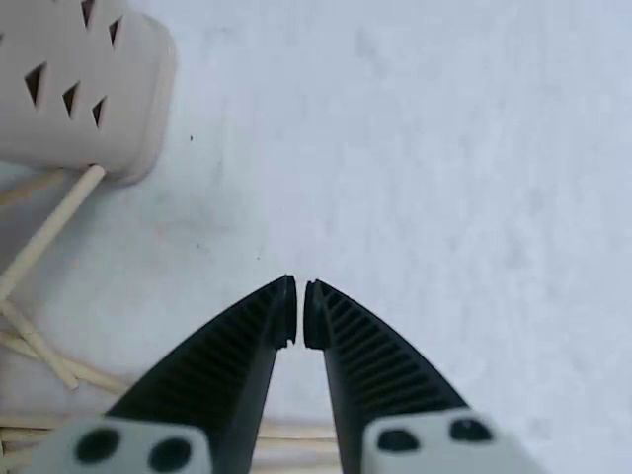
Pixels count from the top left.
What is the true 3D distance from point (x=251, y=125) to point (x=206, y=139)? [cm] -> Approx. 2.0 centimeters.
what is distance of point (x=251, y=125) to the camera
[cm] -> Approx. 19.1 centimeters.
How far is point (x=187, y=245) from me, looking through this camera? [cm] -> Approx. 19.4 centimeters.
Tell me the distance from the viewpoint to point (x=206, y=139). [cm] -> Approx. 19.2 centimeters.
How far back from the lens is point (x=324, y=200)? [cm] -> Approx. 19.0 centimeters.
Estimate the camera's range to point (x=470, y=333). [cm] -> Approx. 18.9 centimeters.
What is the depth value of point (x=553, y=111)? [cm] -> Approx. 18.5 centimeters.
